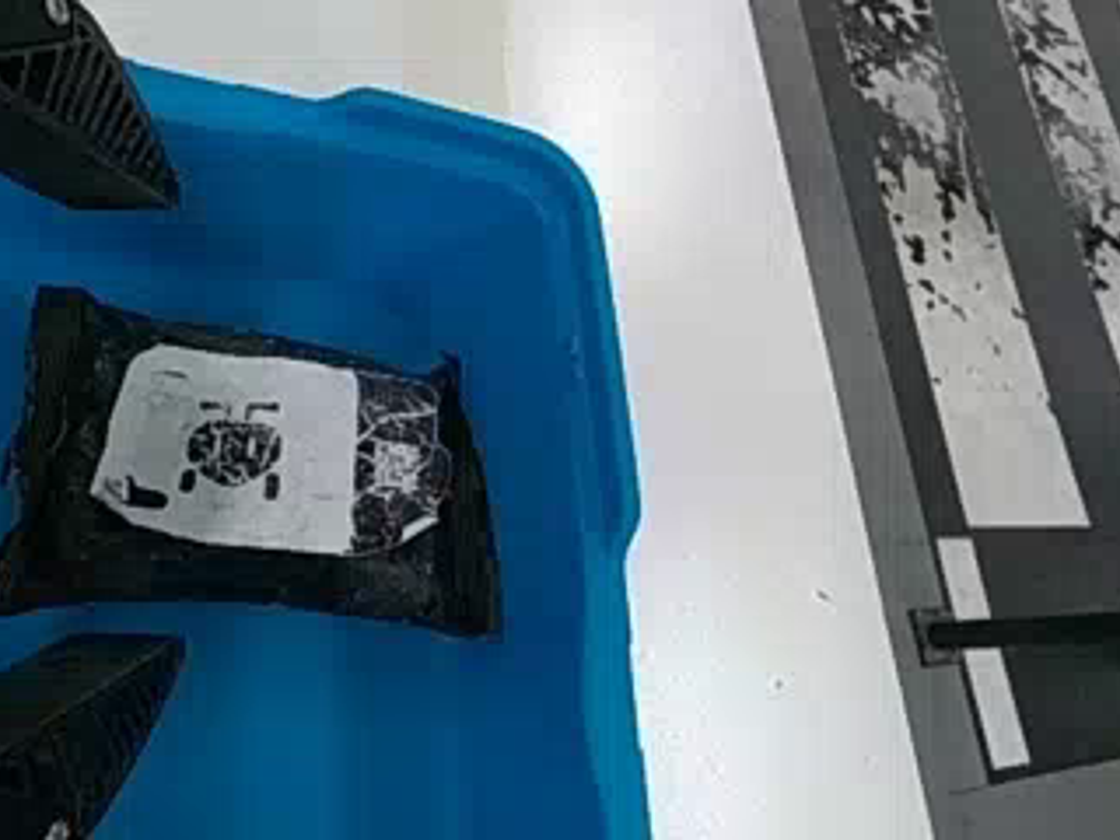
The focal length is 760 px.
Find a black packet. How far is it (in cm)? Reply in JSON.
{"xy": [92, 551], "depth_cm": 18.9}
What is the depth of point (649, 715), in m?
0.268
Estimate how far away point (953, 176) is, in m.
1.837
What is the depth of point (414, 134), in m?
0.217
